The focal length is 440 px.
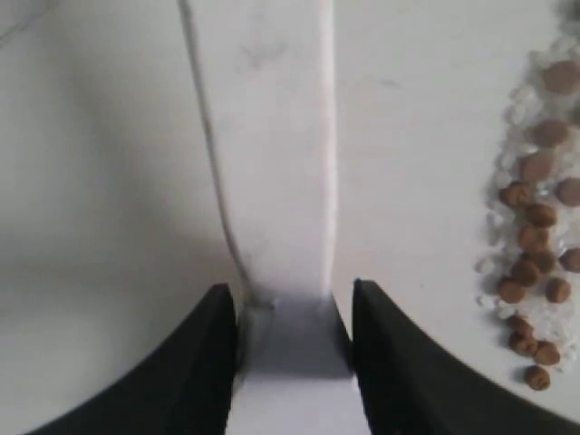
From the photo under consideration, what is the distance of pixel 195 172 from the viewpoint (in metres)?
0.131

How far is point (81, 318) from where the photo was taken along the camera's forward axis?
0.490 feet

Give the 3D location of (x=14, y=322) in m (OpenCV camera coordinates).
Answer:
(-0.092, 0.042, 0.152)

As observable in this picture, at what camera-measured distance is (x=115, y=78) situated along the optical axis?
123 mm

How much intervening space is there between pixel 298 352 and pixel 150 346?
67mm

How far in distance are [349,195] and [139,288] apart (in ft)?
0.242

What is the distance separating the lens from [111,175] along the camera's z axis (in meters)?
0.132

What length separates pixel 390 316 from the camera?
0.310 feet

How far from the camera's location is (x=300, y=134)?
0.351 ft

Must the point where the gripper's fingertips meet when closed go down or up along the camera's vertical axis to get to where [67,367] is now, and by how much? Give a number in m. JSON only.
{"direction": "down", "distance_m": 0.027}

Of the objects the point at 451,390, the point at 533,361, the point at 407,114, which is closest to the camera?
the point at 451,390

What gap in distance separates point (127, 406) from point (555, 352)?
0.428ft

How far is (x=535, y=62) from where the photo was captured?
11.6cm

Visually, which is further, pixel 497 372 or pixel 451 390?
pixel 497 372

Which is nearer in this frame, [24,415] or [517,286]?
[517,286]

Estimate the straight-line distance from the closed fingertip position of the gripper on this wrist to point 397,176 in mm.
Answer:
49

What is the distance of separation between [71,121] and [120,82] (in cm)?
1.9

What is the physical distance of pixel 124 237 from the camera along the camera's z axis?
0.455 feet

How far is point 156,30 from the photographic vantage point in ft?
0.389

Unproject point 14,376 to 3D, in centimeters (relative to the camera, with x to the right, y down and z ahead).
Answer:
(-9.7, 6.3, 15.9)

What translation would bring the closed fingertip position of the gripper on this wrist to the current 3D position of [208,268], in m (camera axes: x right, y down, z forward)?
(-0.027, -0.009, 0.021)

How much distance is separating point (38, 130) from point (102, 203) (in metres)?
0.027

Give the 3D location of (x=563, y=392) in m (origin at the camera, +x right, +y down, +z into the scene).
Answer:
(0.090, 0.064, 0.147)

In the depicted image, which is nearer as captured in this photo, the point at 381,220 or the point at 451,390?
the point at 451,390

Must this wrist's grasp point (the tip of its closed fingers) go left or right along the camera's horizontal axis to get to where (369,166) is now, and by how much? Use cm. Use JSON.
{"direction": "right", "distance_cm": 2.1}

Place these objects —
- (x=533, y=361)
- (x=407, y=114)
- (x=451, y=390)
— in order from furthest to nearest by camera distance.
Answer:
(x=533, y=361)
(x=407, y=114)
(x=451, y=390)

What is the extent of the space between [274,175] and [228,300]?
3.2 cm
